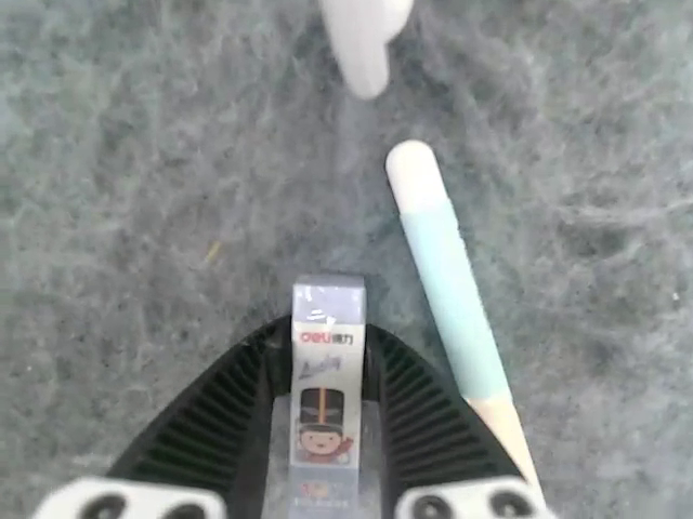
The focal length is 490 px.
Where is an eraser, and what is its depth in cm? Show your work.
Location: (329, 385)
Edge pixels: (291, 396), (361, 398)
Size in the image = √((361 - 291)² + (398 - 396)²) = 70 px
Actual size ≈ 1.6 cm
Depth = focal length × actual size / size in the image = 490 × 1.6 / 70 = 11.2 cm
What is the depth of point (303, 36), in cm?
10.6
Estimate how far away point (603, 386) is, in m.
0.128
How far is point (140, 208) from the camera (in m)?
0.111
